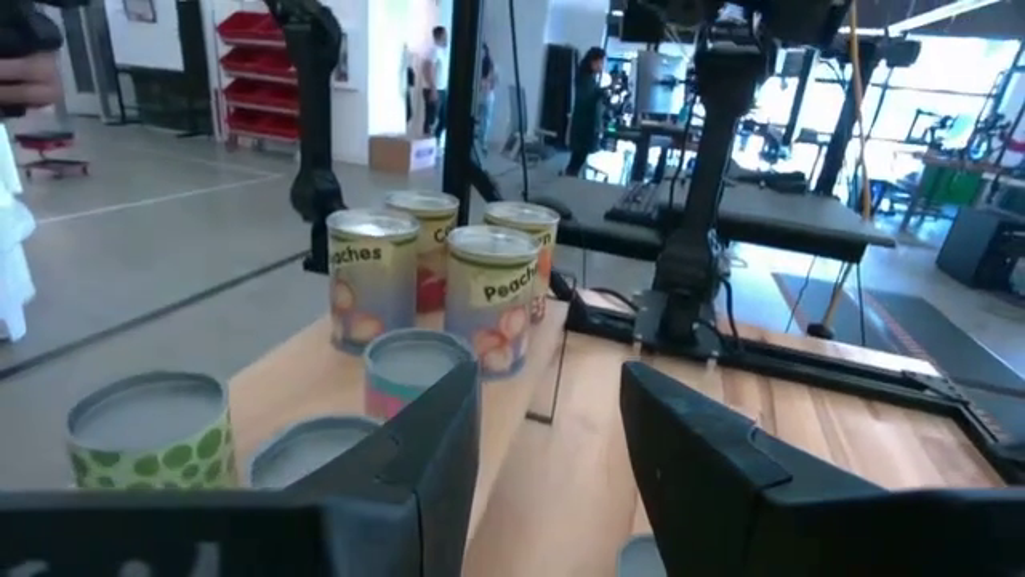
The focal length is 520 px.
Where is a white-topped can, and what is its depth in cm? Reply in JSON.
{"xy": [433, 207], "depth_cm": 44.7}
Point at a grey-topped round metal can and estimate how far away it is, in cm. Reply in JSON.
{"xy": [372, 233], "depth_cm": 36.4}
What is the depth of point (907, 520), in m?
0.04
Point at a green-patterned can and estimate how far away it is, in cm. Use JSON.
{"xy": [151, 425], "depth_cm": 23.4}
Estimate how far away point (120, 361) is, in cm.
207.8
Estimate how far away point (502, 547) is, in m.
0.42
